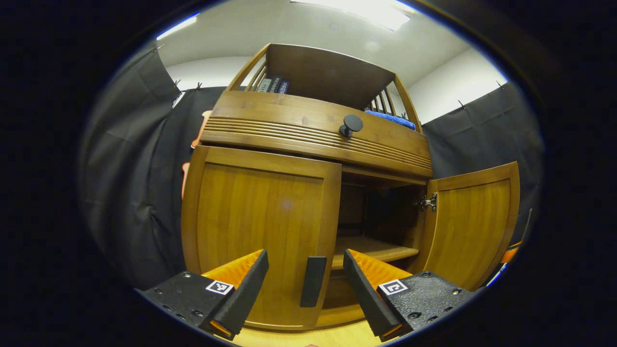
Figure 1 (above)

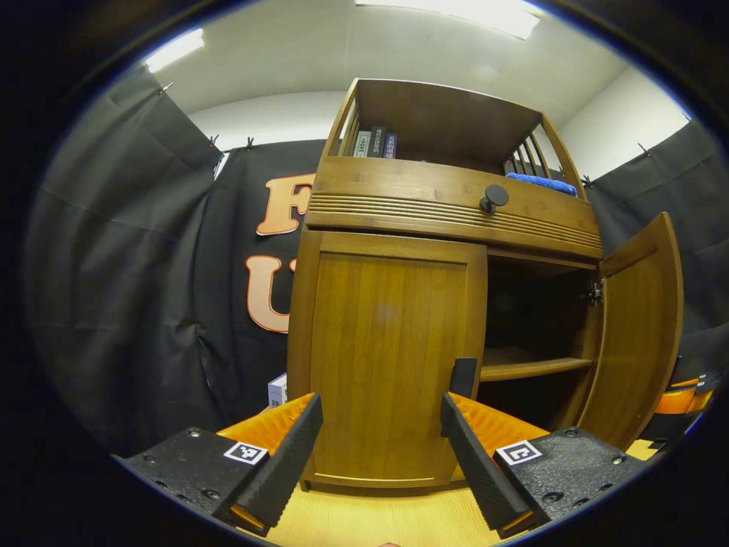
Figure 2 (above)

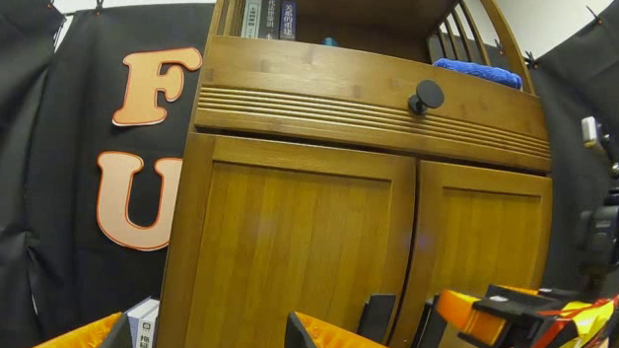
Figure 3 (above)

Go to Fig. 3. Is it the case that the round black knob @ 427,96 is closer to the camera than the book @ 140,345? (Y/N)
Y.
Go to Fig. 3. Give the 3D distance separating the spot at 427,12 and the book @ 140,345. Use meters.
Looks like 1.031 meters.
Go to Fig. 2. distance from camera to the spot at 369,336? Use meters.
0.303 meters or so.
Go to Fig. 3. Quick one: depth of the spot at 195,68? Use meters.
Somewhere near 0.816 meters.
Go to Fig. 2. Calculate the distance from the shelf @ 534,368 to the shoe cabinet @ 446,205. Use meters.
That's roughly 0.334 meters.
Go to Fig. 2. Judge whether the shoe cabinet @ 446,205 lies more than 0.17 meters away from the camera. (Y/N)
Y.
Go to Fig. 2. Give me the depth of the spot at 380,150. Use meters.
I'd say 0.548 meters.
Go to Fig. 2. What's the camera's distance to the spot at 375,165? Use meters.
It's about 0.337 meters away.
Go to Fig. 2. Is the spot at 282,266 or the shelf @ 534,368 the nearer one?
That would be the shelf @ 534,368.
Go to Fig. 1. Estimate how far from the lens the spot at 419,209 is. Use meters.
0.337 meters from the camera.
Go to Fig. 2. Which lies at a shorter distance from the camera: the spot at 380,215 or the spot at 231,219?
Going with the spot at 380,215.
